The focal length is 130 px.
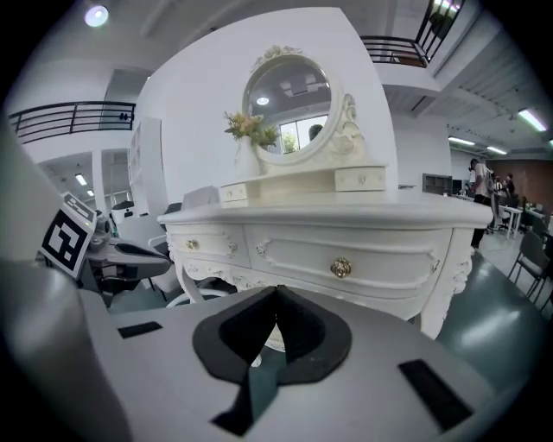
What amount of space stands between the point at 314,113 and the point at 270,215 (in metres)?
0.589

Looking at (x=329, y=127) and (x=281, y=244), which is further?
(x=329, y=127)

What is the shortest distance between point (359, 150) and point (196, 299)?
3.286 ft

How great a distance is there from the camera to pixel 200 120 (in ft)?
2.358

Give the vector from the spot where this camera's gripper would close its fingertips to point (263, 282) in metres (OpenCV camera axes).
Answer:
(-0.028, 0.087, 0.182)

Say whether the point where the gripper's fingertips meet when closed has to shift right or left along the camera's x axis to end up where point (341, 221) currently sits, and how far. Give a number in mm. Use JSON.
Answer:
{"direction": "right", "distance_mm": 92}

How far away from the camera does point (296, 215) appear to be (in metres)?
0.192

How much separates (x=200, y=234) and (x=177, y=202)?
1133 mm

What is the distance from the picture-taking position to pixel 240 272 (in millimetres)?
318

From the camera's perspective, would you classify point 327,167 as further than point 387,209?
Yes

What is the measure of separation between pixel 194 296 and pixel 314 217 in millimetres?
707

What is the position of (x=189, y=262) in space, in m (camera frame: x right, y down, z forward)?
(-0.308, 0.137, 0.396)

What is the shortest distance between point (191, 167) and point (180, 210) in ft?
1.365

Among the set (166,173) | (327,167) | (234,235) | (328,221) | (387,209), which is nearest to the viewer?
(387,209)

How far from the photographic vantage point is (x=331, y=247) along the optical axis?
7.47 inches

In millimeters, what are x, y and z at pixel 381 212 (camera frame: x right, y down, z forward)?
(123, -12, 132)

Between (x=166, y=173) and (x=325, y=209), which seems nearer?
(x=325, y=209)

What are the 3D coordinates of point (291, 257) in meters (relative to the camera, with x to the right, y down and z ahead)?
(0.025, 0.065, 0.237)

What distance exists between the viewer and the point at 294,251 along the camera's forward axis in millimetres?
230

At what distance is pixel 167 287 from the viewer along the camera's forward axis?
0.522m

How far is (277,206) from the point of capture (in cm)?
21.1

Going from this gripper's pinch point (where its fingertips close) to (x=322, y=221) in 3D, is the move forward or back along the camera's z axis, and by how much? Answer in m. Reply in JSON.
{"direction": "forward", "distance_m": 0.072}

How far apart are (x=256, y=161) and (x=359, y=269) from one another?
0.574 meters

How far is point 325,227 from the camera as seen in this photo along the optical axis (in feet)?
0.610

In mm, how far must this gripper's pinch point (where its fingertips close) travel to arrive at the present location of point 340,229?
125

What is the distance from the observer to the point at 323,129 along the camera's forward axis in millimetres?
453

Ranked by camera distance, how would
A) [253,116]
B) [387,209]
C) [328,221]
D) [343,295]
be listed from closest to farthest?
[387,209]
[328,221]
[343,295]
[253,116]
